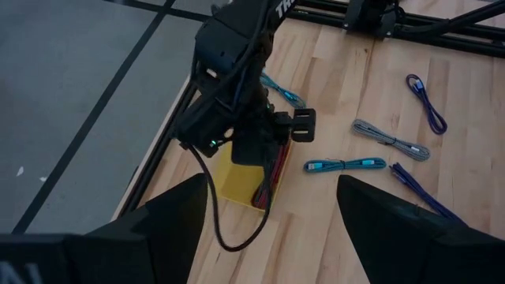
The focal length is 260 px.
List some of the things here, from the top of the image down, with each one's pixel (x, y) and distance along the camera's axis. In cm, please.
1. dark blue cable: [437, 123]; 56.4 cm
2. gray cable: [417, 152]; 53.3 cm
3. teal cable: [365, 163]; 52.9 cm
4. dark blue cable: [398, 170]; 52.1 cm
5. yellow bin: [236, 183]; 54.5 cm

